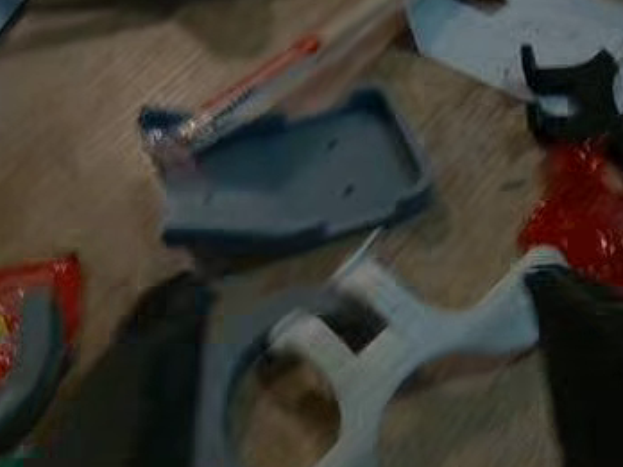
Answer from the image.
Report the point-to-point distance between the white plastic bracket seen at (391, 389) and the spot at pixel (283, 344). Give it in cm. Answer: Approx. 3.3 cm.
